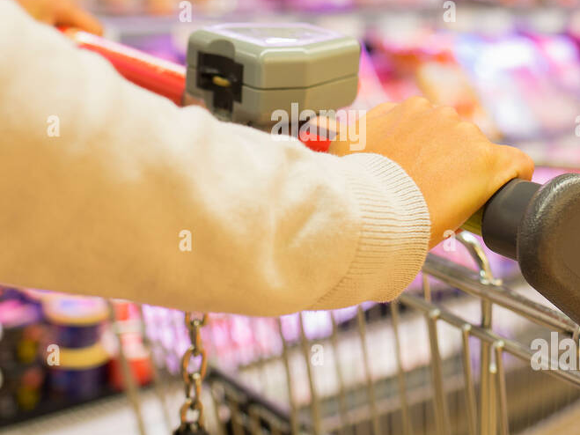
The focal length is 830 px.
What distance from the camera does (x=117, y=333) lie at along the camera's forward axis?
3.96 ft

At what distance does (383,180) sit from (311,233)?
0.09 meters

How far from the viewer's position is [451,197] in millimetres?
664

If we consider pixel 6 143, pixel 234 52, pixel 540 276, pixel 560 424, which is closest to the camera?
pixel 6 143

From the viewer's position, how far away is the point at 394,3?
254cm

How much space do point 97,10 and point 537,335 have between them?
1.51 m

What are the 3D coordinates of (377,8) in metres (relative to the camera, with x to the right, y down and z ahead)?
(0.27, -0.64, 2.49)

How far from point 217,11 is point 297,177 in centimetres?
169

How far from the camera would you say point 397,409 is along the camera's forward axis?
2.15 m

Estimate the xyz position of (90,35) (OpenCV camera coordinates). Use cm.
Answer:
(-26, -24, 108)

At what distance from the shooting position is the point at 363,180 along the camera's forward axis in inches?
25.2

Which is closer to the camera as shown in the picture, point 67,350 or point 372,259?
point 372,259

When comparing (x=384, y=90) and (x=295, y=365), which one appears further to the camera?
(x=384, y=90)

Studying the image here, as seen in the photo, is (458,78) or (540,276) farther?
(458,78)

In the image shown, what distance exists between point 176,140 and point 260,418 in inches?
31.3

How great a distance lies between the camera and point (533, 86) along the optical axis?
9.88ft

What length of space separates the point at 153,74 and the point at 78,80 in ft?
1.48

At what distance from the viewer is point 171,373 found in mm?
1297

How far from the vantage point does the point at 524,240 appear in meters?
0.62

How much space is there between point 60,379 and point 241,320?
28.6 inches

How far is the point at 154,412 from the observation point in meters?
2.19

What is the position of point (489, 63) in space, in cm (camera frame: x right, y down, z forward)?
(75, -57, 305)

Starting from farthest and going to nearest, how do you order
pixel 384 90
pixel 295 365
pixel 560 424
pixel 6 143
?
pixel 384 90 > pixel 295 365 > pixel 560 424 > pixel 6 143
